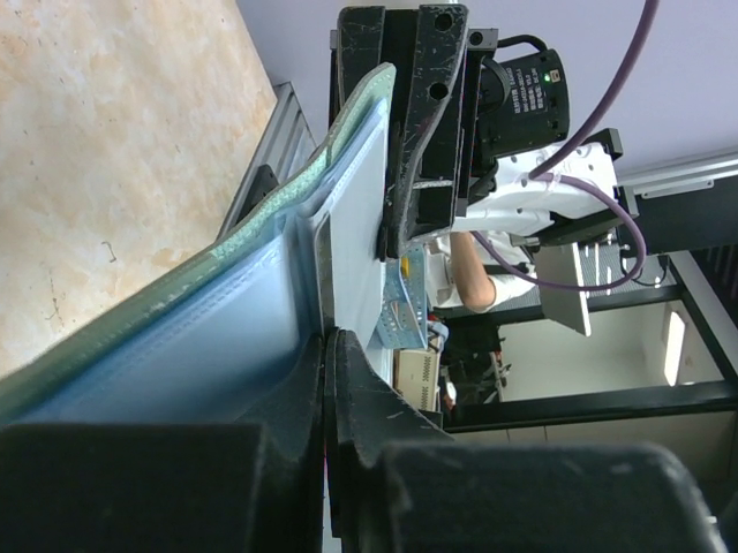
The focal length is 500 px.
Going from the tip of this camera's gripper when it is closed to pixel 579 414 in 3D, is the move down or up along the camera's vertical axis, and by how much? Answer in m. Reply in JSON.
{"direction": "down", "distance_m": 1.117}

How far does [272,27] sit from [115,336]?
0.686 meters

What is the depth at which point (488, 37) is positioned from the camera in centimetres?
23.6

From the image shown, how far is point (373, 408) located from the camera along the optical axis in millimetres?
92

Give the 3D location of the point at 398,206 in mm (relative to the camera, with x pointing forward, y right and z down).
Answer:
(195, 11, -27)

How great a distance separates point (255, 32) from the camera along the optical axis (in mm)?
668

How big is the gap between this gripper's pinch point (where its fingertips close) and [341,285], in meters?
0.017

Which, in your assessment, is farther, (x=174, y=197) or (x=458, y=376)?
(x=458, y=376)

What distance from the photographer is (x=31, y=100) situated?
0.279 metres

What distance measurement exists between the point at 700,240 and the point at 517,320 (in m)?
4.841

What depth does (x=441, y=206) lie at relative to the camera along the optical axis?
9.43 inches

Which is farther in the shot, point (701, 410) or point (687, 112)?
point (701, 410)

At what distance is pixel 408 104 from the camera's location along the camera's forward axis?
21.2cm

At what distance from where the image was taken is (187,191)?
42.5 cm

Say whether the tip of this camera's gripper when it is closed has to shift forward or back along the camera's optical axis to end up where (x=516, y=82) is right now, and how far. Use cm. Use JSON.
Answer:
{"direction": "forward", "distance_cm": 15.1}

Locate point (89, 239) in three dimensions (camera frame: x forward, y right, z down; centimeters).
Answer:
(30.6, -18.0, -2.4)

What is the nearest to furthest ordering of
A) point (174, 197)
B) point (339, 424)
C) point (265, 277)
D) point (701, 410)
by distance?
1. point (339, 424)
2. point (265, 277)
3. point (174, 197)
4. point (701, 410)

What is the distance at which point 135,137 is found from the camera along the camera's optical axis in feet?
1.207

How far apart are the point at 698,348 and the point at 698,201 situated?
4.133 metres

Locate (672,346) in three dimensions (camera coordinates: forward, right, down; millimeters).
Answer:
(4439, 2599, 600)

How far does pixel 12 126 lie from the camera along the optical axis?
0.263 m

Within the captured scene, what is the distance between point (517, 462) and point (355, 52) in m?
0.221

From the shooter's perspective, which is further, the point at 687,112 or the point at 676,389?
the point at 676,389

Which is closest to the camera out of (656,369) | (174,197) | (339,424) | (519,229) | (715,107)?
(339,424)

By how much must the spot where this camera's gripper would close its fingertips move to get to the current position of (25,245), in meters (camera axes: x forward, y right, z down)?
(0.111, -0.179, -0.036)

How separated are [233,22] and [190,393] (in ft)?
1.968

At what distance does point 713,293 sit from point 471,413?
225.4 centimetres
